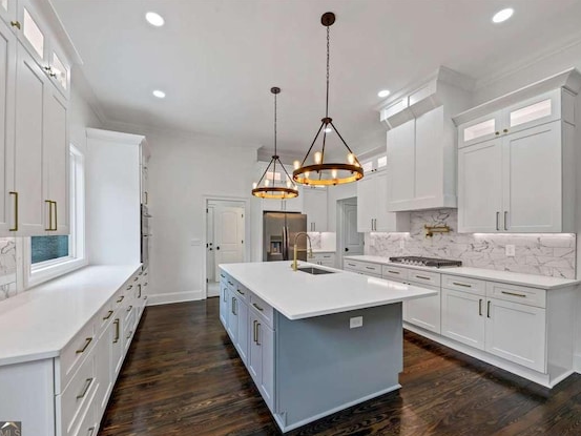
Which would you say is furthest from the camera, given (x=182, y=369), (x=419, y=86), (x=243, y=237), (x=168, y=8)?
(x=243, y=237)

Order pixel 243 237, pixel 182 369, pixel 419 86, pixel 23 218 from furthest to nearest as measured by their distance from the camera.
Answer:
pixel 243 237
pixel 419 86
pixel 182 369
pixel 23 218

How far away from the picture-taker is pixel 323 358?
194 centimetres

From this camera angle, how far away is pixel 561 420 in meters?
1.93

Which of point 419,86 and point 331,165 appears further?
point 419,86

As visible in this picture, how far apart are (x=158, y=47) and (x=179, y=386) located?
3230 millimetres

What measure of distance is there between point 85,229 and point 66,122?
1948mm

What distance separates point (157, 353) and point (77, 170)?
99.6 inches

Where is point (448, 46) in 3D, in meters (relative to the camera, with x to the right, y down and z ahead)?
(1.59, -1.73, 2.72)

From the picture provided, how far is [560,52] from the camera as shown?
2.71 m

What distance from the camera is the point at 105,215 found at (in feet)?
12.1

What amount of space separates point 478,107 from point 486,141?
392 mm

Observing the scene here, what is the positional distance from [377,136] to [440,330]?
355cm

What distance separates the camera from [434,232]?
3.90 metres

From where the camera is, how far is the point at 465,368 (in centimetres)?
264

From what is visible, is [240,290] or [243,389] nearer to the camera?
[243,389]

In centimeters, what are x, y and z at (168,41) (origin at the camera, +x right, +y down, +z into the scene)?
(-118, -171, 264)

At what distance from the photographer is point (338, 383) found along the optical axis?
2.00 m

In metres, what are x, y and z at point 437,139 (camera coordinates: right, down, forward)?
(1.86, -0.99, 3.40)

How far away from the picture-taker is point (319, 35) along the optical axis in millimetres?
2531

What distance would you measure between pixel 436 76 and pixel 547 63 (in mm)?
1033

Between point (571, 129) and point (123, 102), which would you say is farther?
point (123, 102)

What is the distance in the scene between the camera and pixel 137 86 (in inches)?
137
